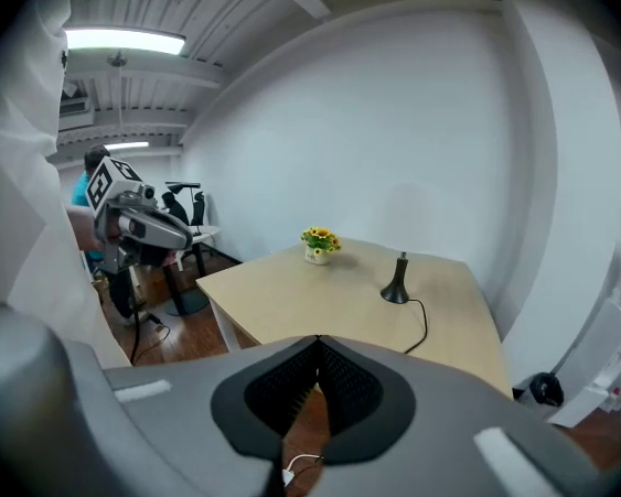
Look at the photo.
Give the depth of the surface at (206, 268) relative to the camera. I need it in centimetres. about 233.1 centimetres
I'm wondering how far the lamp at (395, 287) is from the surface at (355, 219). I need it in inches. about 28.8 inches
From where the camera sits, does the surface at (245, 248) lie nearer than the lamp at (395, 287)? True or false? false
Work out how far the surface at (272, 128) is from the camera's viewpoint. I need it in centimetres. about 136.8 centimetres
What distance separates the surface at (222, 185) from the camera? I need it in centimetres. about 216.8 centimetres
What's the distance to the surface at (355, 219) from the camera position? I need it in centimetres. about 112.5 centimetres
